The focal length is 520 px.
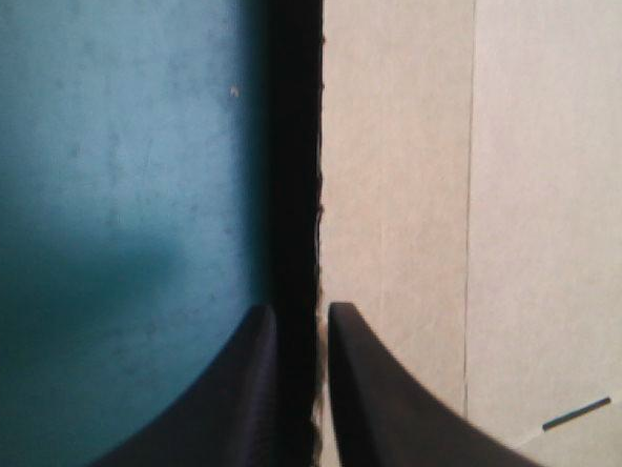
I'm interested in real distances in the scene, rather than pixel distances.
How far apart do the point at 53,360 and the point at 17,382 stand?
1.0 centimetres

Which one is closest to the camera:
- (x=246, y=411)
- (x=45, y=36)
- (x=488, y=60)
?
(x=246, y=411)

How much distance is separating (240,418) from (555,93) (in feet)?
0.79

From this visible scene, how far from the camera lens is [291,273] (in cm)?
18.4

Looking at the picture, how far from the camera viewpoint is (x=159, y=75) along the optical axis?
15.7 centimetres

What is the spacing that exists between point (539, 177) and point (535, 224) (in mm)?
23

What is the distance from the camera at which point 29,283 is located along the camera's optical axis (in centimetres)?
14.5

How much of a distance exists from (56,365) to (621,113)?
292mm

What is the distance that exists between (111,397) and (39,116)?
0.09 meters

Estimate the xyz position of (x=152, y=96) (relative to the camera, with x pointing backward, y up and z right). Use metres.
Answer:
(-0.156, 0.042, -0.048)

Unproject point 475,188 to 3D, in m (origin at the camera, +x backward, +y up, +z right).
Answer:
(-0.231, 0.020, 0.072)

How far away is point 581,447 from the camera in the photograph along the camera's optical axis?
0.964 feet

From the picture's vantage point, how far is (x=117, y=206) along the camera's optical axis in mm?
157

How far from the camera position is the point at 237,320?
0.18 meters

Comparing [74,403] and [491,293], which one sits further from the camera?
[491,293]

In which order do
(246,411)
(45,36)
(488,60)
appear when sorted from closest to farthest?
(246,411) < (45,36) < (488,60)

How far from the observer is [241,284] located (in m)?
0.18

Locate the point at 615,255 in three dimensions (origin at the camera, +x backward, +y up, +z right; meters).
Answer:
(-0.291, -0.011, 0.165)

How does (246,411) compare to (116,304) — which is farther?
(116,304)

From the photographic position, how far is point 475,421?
0.25 metres

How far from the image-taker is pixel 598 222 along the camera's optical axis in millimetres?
281

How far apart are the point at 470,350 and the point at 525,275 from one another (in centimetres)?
4.8

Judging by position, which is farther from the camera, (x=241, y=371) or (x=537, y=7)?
(x=537, y=7)
